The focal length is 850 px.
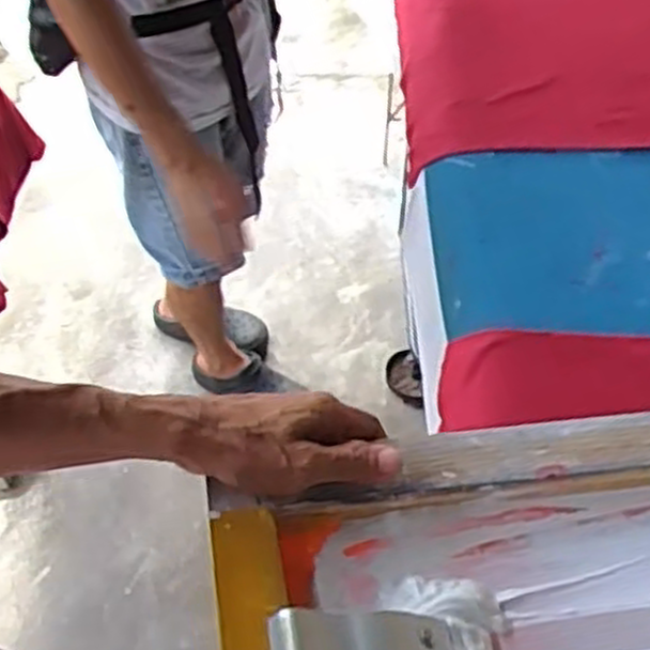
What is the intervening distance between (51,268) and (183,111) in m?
1.001

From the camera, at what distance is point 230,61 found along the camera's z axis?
112.2 centimetres

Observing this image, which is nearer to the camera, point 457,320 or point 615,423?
point 615,423

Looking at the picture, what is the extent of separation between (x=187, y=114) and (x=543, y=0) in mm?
495

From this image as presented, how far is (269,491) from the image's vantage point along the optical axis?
1.744 feet

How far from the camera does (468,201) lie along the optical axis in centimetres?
90.1

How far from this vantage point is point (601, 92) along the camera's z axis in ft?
3.244

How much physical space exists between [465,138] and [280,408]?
1.695ft

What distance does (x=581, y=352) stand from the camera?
0.763 metres

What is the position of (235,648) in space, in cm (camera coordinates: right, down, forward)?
(-5.1, 17.9, 48.6)

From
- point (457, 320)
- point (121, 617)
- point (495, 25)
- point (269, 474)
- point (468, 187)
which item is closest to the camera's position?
point (269, 474)

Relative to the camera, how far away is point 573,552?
57.2 cm

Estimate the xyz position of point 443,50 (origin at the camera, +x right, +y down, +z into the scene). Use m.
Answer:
(0.148, -0.344, 1.049)

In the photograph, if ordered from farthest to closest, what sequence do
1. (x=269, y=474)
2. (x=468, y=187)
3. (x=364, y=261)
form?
(x=364, y=261)
(x=468, y=187)
(x=269, y=474)

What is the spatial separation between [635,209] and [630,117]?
0.148 meters

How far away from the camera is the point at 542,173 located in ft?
2.998

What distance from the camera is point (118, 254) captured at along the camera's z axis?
1.986m

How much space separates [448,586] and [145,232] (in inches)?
36.01

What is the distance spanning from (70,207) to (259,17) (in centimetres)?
117.9

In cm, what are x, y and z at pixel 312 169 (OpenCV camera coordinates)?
(-3.3, -40.6, 218.2)

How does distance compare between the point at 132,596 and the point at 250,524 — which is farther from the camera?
the point at 132,596

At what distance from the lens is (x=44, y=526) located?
161.8cm

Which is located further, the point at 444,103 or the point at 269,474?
the point at 444,103
